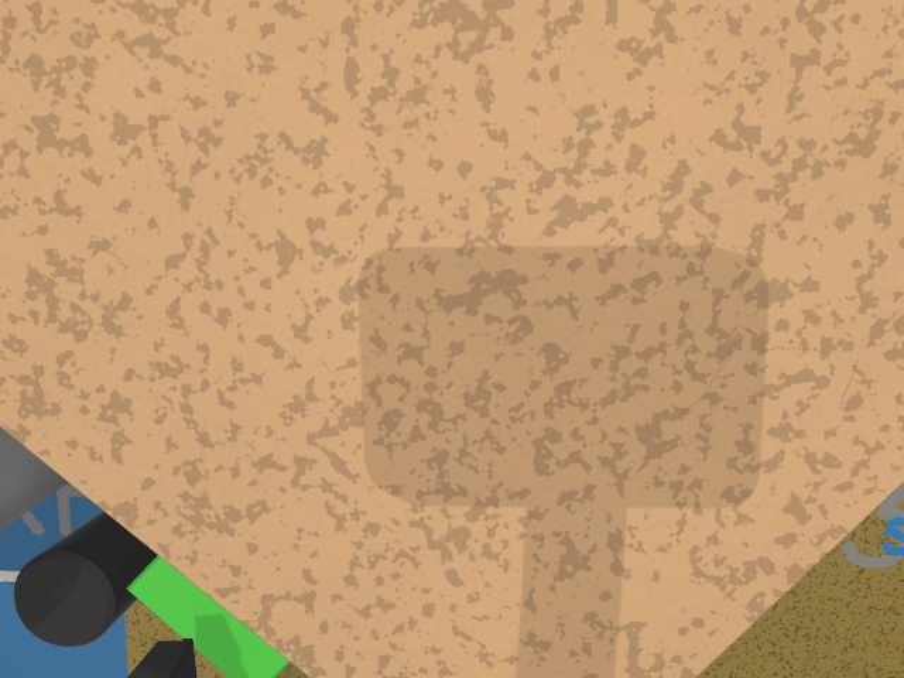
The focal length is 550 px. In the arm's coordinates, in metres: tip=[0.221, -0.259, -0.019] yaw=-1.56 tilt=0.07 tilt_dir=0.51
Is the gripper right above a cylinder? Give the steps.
Cylinder: at (81, 582)
Going straight down, the gripper lands at: (423, 544)
Error right in the picture ≈ -0.081 m
Error up in the picture ≈ 0.007 m, after correcting for the viewing angle (in raw pixels, the point is below the landing spot)
Picture right, in the arm's axes = (cos(yaw), sin(yaw)) = (cos(-1.56), sin(-1.56)) = (0.011, -1.000)
Picture up, in the arm's axes = (-sin(yaw), cos(yaw)) = (1.000, 0.011)
Move = error right * picture right + error up * picture up = -0.081 * (0.011, -1.000) + 0.007 * (1.000, 0.011) = (0.006, 0.081) m
Target = tip + move = (0.221, -0.259) + (0.006, 0.081) = (0.227, -0.178) m
Distance to move = sqrt(0.006^2 + 0.081^2) = 0.081 m
Lined up (within 0.02 m)? 0.081 >= 0.02, so no
